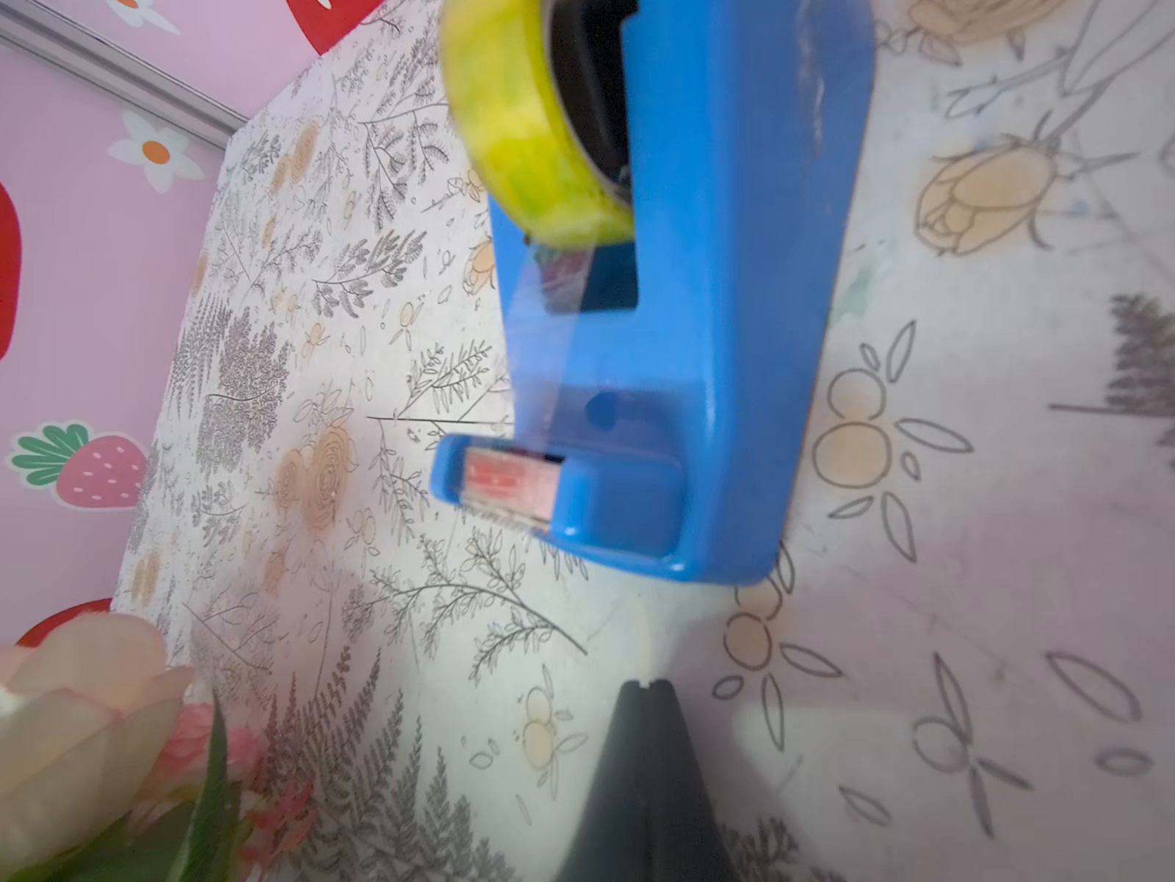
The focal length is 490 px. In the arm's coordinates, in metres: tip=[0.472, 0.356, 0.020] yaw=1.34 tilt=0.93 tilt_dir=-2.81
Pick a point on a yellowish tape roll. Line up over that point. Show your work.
Yellowish tape roll: pixel (516, 115)
Going straight down, the gripper lands at: (667, 710)
Error right in the picture ≈ 0.017 m, ignoring height (the point only appears left of the landing spot because of the viewpoint)
Error up in the picture ≈ 0.078 m
Picture right, in the arm's axes = (cos(yaw), sin(yaw)) = (cos(1.34), sin(1.34)) = (0.229, 0.973)
Picture up, in the arm's axes = (-sin(yaw), cos(yaw)) = (-0.973, 0.229)
Move = error right × picture right + error up × picture up = 0.017 × (0.229, 0.973) + 0.078 × (-0.973, 0.229) = (-0.072, 0.034) m
New position = tip + move = (0.472, 0.356) + (-0.072, 0.034) = (0.400, 0.390) m
Length of the move = √((-0.072)² + 0.034²) = 0.080 m
Lined up before moving (within 0.02 m)? 0.080 ≥ 0.02, so no
